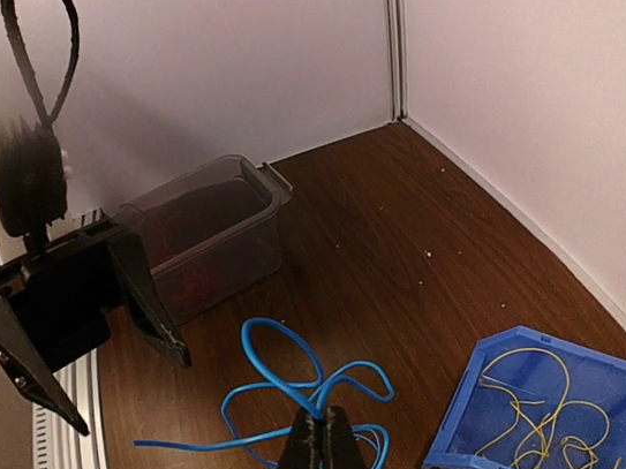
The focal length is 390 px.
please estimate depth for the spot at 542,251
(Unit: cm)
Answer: About 53.8 cm.
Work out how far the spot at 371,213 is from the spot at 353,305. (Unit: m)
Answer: Somewhere around 0.184 m.
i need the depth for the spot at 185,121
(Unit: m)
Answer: 0.721 m or so.
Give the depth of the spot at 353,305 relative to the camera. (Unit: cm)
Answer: The depth is 53.0 cm.
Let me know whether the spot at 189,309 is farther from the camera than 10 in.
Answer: Yep
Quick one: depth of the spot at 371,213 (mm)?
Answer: 650 mm or so.
